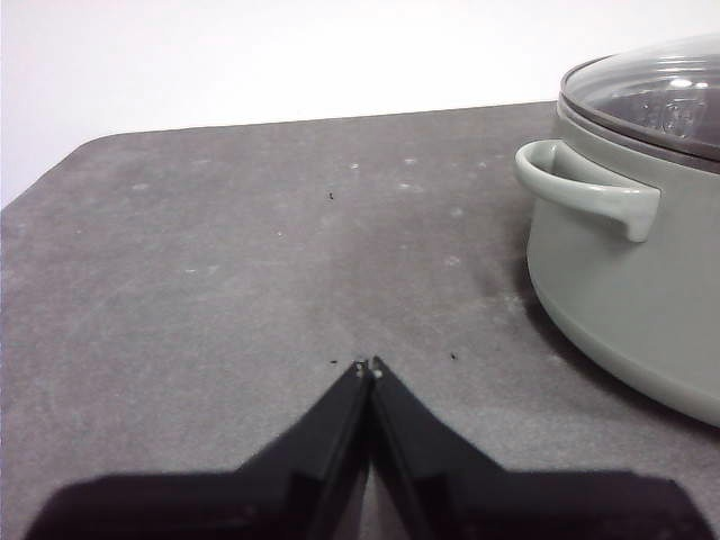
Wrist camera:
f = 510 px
At which pixel can you see a pot, and how far away, in cm?
(641, 249), 22.3 cm
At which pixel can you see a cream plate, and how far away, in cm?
The camera can't see the cream plate from here.
